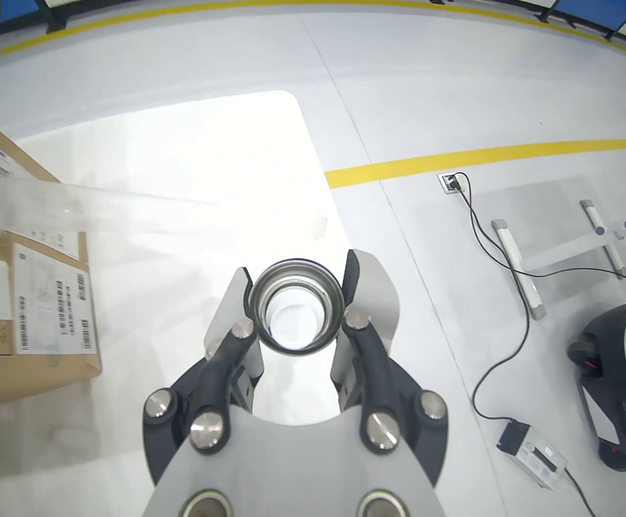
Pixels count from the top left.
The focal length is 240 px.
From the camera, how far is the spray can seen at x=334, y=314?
9.3 cm
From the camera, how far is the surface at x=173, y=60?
121.6 cm
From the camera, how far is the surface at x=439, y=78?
139.9 cm
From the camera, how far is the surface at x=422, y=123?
125.8 cm
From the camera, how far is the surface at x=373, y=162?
113.8 cm
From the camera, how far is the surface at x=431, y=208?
108.3 cm
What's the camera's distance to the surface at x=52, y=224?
24.6 cm
